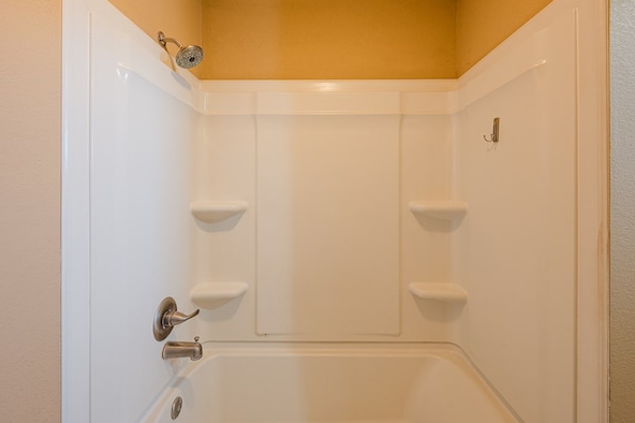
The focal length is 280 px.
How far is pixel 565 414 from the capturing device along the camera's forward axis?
69 cm

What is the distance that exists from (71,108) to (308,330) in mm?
1170

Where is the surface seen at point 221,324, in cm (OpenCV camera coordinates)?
(-46, 54, 134)

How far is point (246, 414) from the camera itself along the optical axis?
1.28 metres

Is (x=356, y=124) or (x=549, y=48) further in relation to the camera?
(x=356, y=124)

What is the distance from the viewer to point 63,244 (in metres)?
0.62

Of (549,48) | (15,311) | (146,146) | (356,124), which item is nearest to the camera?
(15,311)

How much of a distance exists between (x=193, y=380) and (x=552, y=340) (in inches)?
50.2

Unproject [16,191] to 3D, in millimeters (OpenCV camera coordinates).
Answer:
(-599, -40, 564)

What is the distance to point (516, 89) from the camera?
858 mm

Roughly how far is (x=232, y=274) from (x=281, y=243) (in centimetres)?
28

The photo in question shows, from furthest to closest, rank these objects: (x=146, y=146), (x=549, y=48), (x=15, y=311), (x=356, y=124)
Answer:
(x=356, y=124), (x=146, y=146), (x=549, y=48), (x=15, y=311)

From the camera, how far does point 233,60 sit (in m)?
1.33

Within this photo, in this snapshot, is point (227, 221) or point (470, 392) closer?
point (470, 392)

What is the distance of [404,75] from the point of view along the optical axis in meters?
1.31

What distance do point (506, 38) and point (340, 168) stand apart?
77 centimetres

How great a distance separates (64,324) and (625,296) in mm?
1217

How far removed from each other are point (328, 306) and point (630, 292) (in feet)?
3.29

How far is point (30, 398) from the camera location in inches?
22.6

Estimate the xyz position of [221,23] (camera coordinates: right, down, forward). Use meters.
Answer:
(-0.46, -0.90, 1.33)

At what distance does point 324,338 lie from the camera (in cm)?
132

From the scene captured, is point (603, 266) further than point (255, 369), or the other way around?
point (255, 369)

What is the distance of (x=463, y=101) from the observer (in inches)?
47.2
